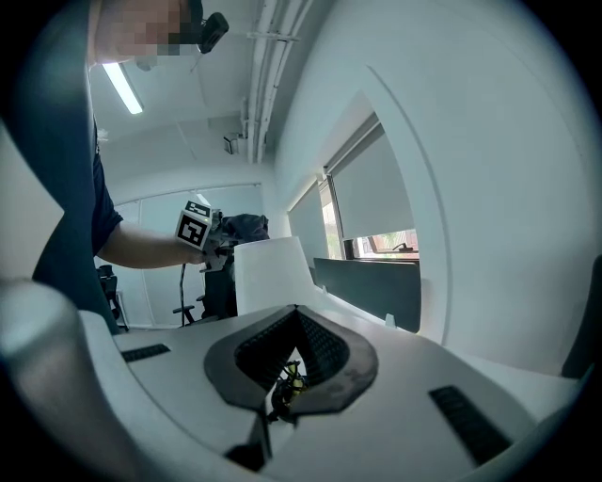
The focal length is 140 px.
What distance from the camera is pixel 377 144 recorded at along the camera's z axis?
2.240ft

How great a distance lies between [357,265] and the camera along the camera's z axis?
0.63 m

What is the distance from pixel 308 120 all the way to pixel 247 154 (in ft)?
5.86

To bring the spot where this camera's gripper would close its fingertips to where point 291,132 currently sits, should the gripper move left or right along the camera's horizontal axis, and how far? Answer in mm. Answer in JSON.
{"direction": "left", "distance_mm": 100}

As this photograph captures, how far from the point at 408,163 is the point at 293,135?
4.582 feet

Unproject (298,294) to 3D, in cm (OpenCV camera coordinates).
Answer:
(-0.2, 8.0, 19.3)

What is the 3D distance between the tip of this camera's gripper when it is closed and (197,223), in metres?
0.23

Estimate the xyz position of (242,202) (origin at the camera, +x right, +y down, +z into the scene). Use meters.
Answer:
(-1.084, -0.651, 2.510)

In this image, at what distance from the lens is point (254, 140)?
6.587ft

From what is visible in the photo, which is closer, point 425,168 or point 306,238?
point 425,168

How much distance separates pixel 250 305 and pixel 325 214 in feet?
4.00

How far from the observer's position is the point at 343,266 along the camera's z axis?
74.3 cm

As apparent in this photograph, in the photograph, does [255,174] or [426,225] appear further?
[255,174]

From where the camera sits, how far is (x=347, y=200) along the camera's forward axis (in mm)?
1058

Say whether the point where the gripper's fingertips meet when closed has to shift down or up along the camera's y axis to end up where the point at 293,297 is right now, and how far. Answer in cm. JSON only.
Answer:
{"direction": "down", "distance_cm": 3.1}

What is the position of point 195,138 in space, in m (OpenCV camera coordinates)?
(-2.143, -2.018, 2.149)

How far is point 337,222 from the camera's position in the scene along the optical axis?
120.4cm

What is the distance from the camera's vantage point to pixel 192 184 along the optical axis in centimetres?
218.6

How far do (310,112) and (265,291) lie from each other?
52.36 inches

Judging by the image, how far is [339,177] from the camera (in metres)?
1.11

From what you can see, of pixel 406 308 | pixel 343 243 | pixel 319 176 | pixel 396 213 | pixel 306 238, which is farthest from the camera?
pixel 306 238

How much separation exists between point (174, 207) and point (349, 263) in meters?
2.98

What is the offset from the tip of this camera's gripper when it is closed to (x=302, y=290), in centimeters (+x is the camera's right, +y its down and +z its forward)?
(1.0, 2.4, 9.2)

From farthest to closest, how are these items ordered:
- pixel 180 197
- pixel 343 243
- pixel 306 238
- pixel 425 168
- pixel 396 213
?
pixel 180 197 > pixel 306 238 > pixel 343 243 > pixel 396 213 > pixel 425 168

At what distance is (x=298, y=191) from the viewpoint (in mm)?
1686

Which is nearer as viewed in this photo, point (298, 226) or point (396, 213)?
point (396, 213)

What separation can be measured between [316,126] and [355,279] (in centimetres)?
106.7
